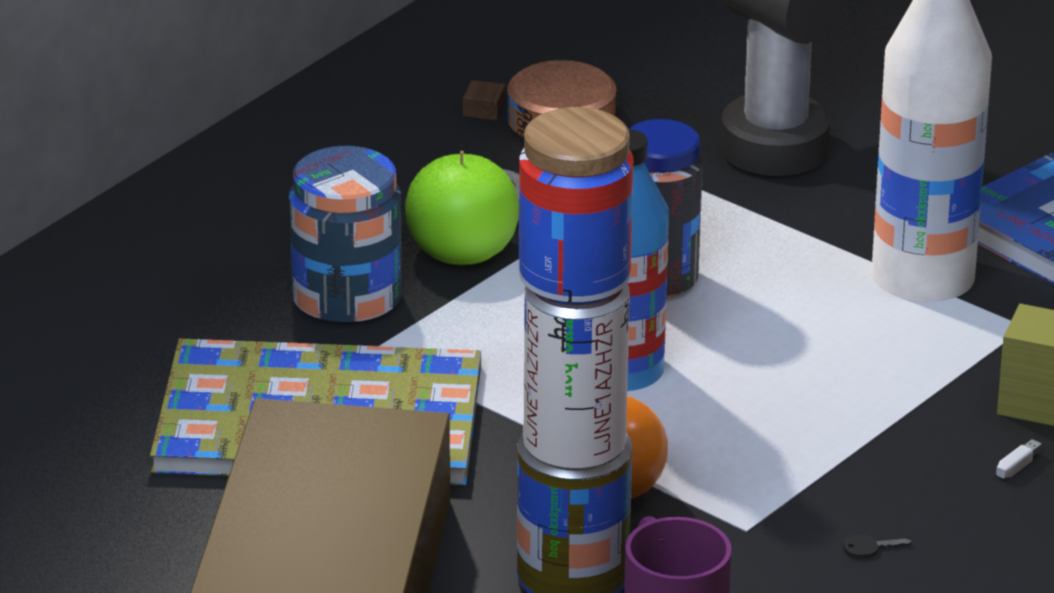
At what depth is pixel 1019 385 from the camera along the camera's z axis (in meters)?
2.821

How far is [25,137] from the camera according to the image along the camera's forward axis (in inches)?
117.60

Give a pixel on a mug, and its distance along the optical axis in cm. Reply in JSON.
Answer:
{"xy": [677, 557], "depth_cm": 258.5}

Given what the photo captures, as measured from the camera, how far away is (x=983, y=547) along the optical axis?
106.48 inches

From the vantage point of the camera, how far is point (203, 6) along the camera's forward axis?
122.64 inches

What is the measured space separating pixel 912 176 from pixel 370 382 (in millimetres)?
420

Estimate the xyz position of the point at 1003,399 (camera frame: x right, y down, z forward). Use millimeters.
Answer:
(333, 72, 2831)

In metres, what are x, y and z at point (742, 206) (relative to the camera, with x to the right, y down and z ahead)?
(0.164, -0.069, 3.076)

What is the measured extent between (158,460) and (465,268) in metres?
0.338

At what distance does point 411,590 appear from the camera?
8.436 feet

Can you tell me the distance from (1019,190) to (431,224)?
454 mm

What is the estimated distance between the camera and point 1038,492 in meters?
2.759

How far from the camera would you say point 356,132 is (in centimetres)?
316.8

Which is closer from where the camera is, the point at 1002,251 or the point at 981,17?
the point at 1002,251

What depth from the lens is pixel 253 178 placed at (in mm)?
3107

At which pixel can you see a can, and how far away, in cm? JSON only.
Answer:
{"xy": [572, 525], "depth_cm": 260.4}

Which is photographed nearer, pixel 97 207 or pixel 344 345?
pixel 344 345

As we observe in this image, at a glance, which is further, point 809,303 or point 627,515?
point 809,303

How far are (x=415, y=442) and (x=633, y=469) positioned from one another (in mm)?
149
